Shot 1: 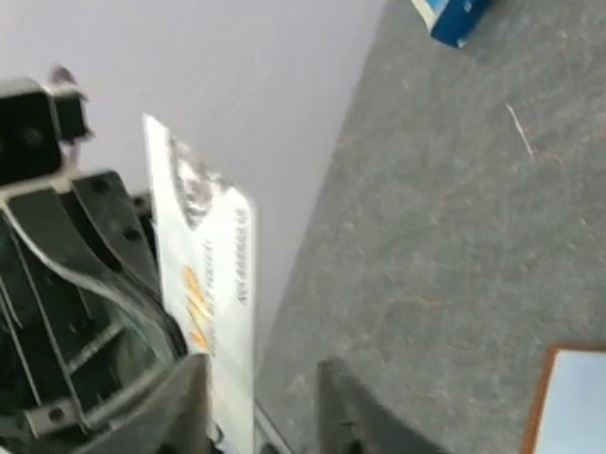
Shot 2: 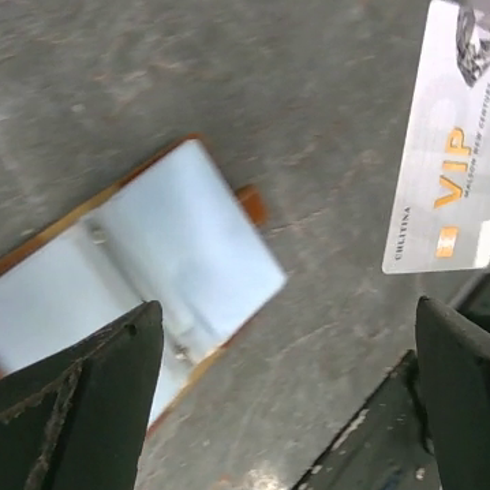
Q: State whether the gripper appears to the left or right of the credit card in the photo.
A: left
